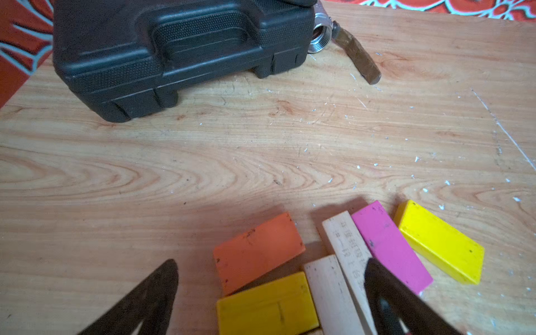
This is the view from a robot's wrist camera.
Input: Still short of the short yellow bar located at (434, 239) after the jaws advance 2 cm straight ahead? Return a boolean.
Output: true
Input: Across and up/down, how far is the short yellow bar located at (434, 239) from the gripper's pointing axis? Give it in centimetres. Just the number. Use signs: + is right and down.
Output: [12.5, 2.7]
